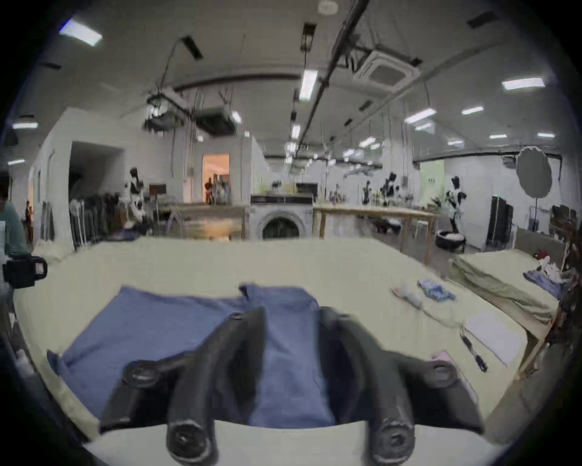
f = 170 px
Could you work out the distance between the spot at pixel (398,238) and the spot at pixel (396,229), in cm?

25 centimeters

Say the depth of the spot at pixel (312,88). Answer in cm.

310 centimeters

How much further from the lens than the spot at pixel (281,354) is the spot at pixel (396,229), in cm?

354 centimeters

If you stretched a string from the spot at pixel (192,172) straight to the spot at pixel (281,354), how long would it be, in cm?

714 centimeters

What distance is there between the spot at pixel (183,119) and the spot at pixel (180,209), in cm?

548 centimeters

In terms of distance to the camera, which is greater: the spot at pixel (398,238) or the spot at pixel (180,209)?

the spot at pixel (398,238)

At what distance from the camera does the spot at pixel (183,119) appear, in cm?

449 centimeters

Let me know the depth of the spot at pixel (192,172). Answer in cm.

575 centimeters

